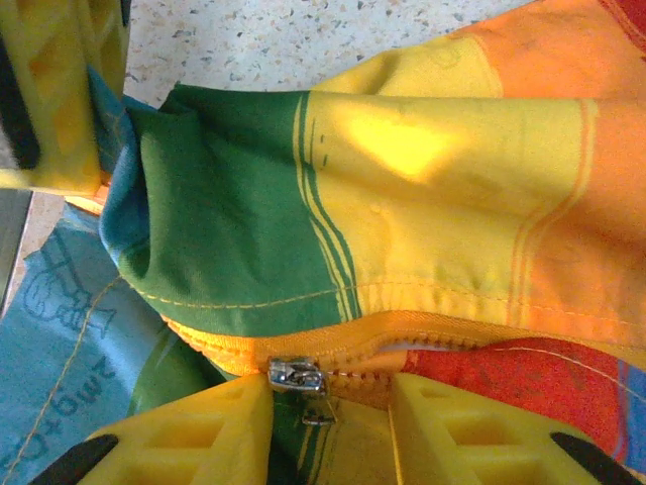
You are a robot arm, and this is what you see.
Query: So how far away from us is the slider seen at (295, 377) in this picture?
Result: 85mm
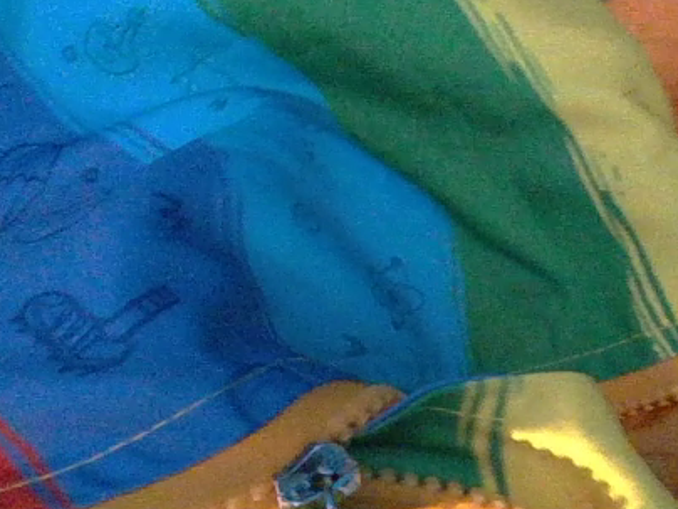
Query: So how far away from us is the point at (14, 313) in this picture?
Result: 136mm
